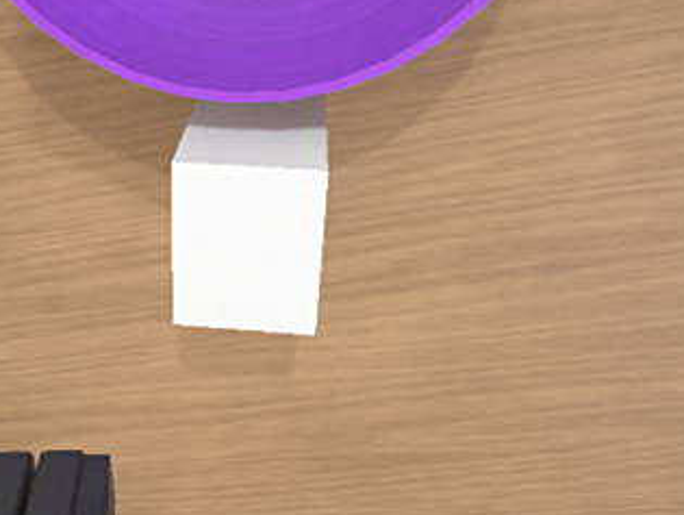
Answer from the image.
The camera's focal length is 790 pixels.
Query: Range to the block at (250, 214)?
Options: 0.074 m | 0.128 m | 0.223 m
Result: 0.223 m
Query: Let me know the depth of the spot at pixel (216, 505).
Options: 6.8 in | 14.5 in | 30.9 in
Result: 14.5 in
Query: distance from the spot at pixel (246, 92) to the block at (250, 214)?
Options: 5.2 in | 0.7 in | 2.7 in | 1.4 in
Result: 1.4 in
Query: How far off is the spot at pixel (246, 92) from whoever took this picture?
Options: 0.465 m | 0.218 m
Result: 0.218 m
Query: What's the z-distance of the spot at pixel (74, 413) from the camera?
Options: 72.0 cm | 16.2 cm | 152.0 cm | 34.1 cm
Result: 34.1 cm
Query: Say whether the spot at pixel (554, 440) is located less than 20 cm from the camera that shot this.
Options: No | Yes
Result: No
